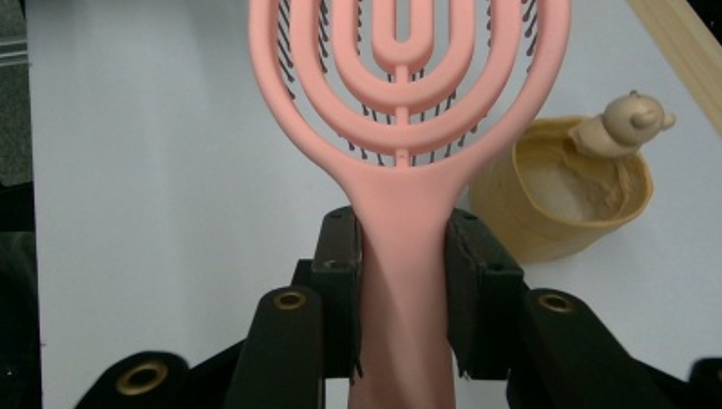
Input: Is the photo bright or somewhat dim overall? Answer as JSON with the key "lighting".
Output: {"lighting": "somewhat dim"}
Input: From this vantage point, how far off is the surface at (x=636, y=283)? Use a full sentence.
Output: The distance from the camera to the surface at (x=636, y=283) is 264 millimetres.
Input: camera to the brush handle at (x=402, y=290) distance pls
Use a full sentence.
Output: From the lens, the brush handle at (x=402, y=290) is about 86 millimetres away.
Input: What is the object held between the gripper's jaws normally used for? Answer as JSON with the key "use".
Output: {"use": "brushing or detangling hair"}
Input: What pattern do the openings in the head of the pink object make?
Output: They form nested U-shaped curves, one inside another.
